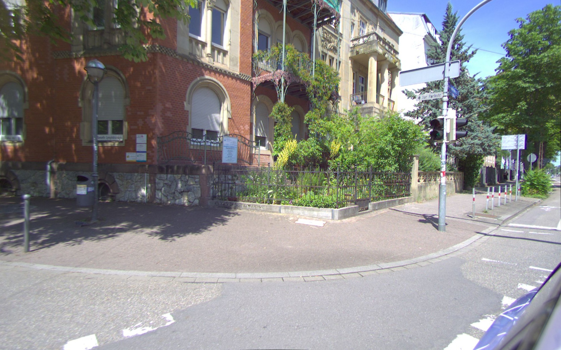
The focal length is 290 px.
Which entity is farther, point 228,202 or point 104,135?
point 104,135

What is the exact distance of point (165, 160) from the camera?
399 inches

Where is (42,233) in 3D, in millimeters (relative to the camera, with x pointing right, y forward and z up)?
(-4818, 5967, -1232)

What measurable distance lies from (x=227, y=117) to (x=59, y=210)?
662 centimetres

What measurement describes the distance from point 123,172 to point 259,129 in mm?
6365

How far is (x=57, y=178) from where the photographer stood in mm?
10821

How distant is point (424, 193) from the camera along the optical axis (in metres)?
13.8

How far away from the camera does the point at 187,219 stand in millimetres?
7514

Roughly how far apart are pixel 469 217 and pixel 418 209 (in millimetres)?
1661

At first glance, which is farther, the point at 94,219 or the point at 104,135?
the point at 104,135

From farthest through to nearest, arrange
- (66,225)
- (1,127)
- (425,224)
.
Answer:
(1,127) > (425,224) > (66,225)

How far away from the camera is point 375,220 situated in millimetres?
8127

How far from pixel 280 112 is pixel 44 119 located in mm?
9159

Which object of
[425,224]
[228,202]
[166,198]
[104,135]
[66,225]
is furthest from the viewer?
[104,135]

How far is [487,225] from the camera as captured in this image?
8.52 m

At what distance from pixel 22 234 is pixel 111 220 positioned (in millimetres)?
1708

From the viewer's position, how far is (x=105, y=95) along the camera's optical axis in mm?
10739

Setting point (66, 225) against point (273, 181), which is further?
point (273, 181)

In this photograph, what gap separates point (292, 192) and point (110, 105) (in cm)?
752

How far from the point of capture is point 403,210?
33.6 feet

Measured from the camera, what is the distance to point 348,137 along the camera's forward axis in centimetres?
1439

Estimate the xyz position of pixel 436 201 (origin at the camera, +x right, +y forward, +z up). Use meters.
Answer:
(7.37, 13.39, -1.31)

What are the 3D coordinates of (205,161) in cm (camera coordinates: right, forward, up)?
(-232, 944, 32)
